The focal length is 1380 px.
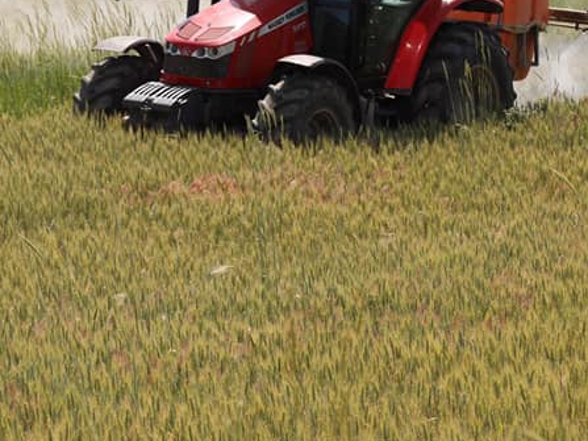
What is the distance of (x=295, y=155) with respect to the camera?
986 centimetres

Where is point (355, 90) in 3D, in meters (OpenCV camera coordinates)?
(0.47, -1.00, 10.62)

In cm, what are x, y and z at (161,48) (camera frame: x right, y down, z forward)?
(-114, -148, 1182)

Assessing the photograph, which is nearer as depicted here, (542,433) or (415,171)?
(542,433)

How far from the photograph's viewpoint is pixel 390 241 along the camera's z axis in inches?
318

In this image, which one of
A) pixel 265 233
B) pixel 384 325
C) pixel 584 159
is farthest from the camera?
pixel 584 159

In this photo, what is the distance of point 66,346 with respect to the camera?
6.14 m

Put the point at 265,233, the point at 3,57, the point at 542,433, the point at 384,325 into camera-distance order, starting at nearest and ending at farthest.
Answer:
the point at 542,433 → the point at 384,325 → the point at 265,233 → the point at 3,57

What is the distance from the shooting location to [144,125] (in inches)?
435

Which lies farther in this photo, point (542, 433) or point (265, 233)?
point (265, 233)

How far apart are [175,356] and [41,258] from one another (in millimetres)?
2168

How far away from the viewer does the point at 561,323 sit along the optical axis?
242 inches

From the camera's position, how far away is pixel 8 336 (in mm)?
6376

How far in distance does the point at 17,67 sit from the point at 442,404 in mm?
10382

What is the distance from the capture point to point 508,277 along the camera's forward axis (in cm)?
707

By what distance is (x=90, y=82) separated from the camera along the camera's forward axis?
11.7 m

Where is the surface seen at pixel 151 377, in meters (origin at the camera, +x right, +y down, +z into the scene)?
(-0.58, 0.64, 5.64)

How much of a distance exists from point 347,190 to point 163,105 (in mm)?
2106

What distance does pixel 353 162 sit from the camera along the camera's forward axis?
976 cm

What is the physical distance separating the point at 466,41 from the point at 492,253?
3.91 m

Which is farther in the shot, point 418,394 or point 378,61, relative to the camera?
point 378,61

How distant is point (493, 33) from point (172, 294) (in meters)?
5.37

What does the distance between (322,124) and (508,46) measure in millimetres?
2664
